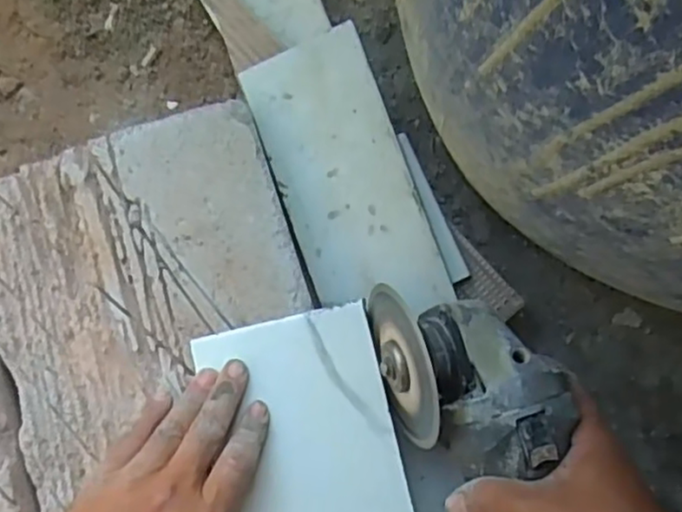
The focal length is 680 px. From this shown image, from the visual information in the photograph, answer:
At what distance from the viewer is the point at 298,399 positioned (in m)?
0.41

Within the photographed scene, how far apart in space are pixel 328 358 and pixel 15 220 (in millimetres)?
224

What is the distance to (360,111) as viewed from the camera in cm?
46.7

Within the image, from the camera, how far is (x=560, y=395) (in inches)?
14.80

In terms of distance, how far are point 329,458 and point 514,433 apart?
0.369ft

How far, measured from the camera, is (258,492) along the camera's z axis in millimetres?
404

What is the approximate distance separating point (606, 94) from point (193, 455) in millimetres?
270

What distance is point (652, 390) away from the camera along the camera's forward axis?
0.49 meters

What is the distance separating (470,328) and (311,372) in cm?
10.3

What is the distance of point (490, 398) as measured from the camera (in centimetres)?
36.5

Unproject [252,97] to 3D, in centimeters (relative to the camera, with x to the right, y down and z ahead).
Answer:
(-6.3, -11.3, 48.8)

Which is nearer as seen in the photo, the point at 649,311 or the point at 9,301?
the point at 9,301

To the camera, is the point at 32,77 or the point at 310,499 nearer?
the point at 310,499

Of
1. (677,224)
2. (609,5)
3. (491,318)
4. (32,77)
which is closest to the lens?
(609,5)

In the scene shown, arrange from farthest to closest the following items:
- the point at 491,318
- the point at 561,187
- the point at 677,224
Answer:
1. the point at 491,318
2. the point at 561,187
3. the point at 677,224

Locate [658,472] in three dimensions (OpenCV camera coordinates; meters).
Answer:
(0.225, 0.154, 0.486)

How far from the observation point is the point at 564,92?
25.8cm

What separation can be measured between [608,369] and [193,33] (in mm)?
411

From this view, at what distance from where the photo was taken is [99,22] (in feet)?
1.83

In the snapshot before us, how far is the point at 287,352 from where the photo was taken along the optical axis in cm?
42.0

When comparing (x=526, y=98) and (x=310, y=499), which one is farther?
(x=310, y=499)

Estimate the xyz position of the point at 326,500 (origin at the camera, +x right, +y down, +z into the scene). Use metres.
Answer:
(-0.008, 0.144, 0.404)

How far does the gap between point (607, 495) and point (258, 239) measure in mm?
249
